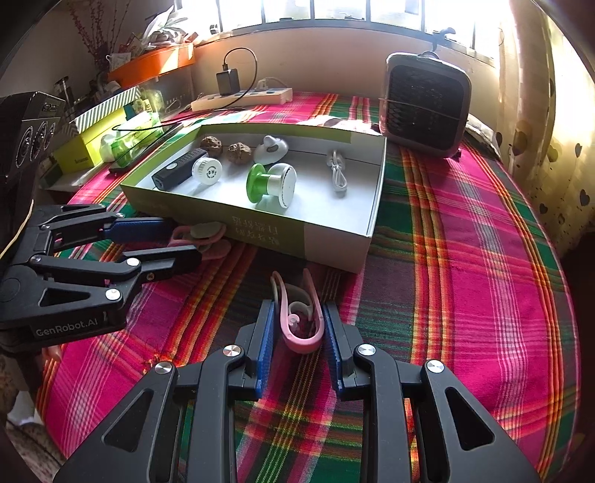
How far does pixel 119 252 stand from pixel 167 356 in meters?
0.12

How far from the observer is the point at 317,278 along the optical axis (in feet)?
0.48

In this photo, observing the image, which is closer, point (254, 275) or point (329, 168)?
point (254, 275)

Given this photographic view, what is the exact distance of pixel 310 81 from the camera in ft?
1.59

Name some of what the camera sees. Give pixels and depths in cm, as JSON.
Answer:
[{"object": "pink earhook", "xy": [294, 318], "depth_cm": 10.9}]

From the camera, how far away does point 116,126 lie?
0.35 meters

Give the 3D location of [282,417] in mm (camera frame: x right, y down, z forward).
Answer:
(-7, 84, 91)

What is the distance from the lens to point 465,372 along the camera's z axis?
0.09 meters

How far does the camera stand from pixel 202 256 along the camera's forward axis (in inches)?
5.99

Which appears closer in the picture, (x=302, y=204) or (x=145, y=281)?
(x=145, y=281)

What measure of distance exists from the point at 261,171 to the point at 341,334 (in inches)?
5.59

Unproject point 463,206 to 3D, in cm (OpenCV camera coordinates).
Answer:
(17.1, -4.3, 18.5)

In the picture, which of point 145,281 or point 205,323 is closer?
point 145,281

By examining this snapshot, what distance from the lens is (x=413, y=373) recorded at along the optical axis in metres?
0.07

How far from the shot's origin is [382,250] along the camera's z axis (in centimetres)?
15.6

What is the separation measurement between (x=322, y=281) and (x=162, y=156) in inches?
9.09

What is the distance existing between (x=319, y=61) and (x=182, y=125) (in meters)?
0.38

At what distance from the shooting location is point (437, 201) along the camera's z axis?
18.9cm
